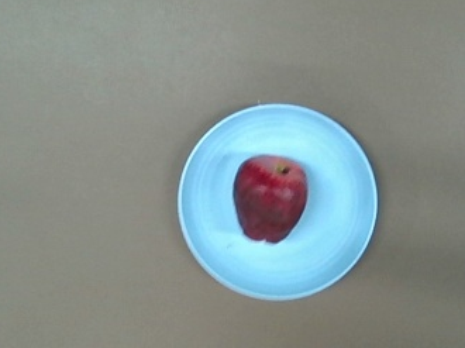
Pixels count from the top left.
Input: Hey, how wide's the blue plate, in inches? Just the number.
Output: 8.0
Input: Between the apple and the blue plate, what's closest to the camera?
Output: apple
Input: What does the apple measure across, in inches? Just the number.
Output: 2.6
